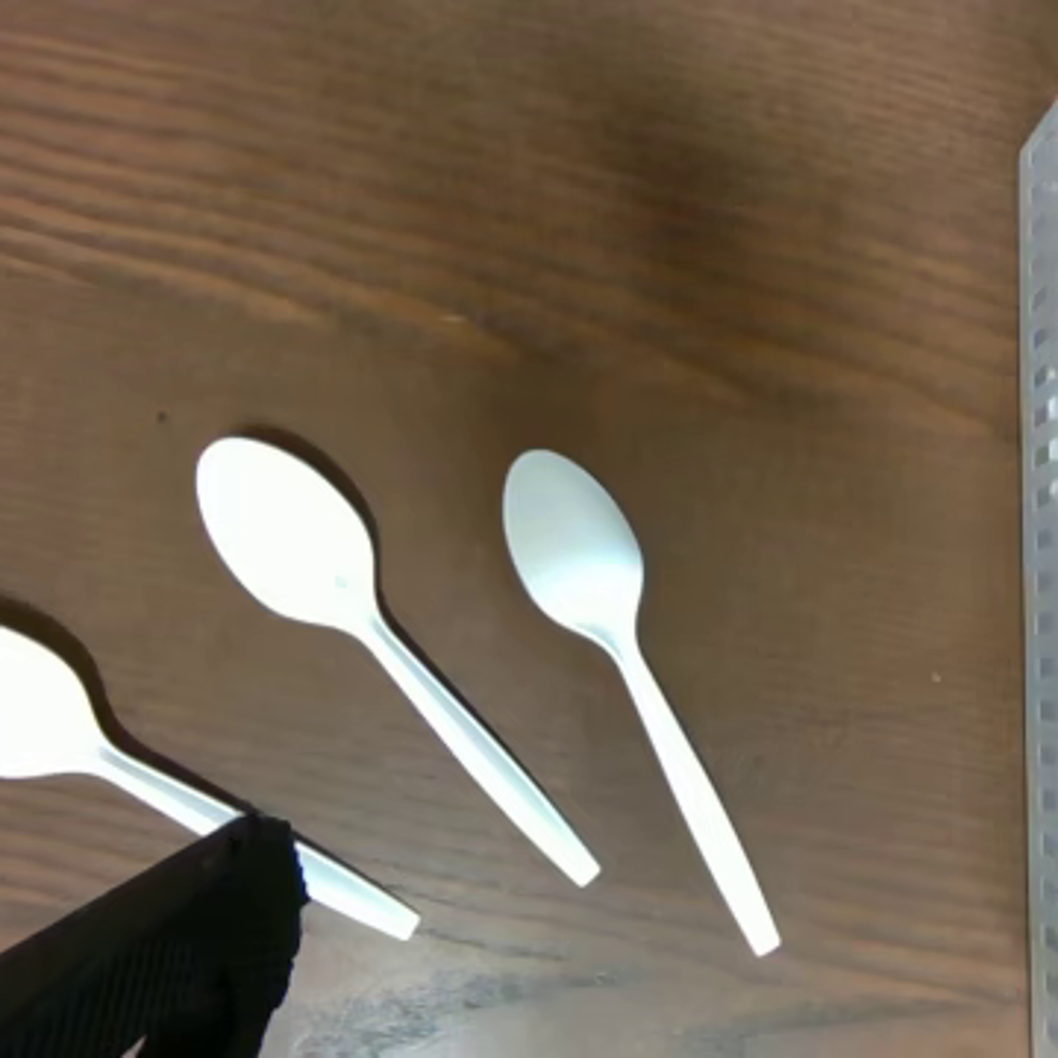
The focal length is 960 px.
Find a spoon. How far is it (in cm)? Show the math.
Location: (568, 530)
Edges: (525, 453), (772, 947)
Size in pixels = √((772 − 525)² + (947 − 453)²) = 552 px
Real size ≈ 17.1 cm
Depth = focal length × real size ÷ size in pixels = 960 × 17.1 ÷ 552 = 29.7 cm
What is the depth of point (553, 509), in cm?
30.0
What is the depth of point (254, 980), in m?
0.089
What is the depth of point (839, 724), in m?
0.304
